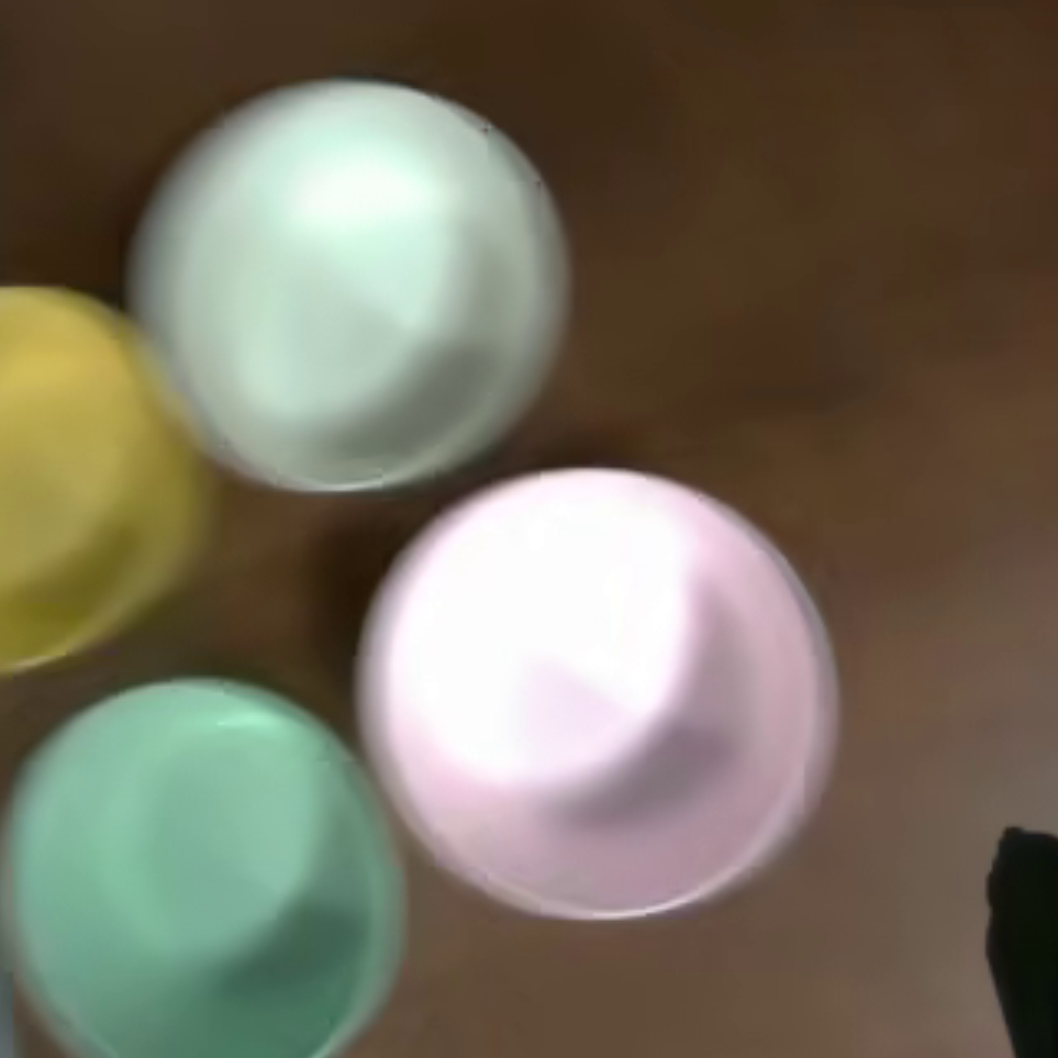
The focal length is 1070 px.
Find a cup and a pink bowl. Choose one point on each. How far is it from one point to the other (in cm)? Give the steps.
Cup: pixel (205, 888), depth ≈ 35.3 cm
Pink bowl: pixel (601, 680), depth ≈ 32.7 cm
Gap in the image plane ≈ 14.6 cm
Depth gap = 35.3 - 32.7 = 2.6 cm
Distance = √(gap in the image plane² + depth gap²) = √(14.6² + 2.6²) = 14.8 cm
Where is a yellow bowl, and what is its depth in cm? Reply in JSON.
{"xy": [21, 463], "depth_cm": 37.6}
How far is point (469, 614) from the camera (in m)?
0.332
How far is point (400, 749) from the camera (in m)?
0.307
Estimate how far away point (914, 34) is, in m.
0.322
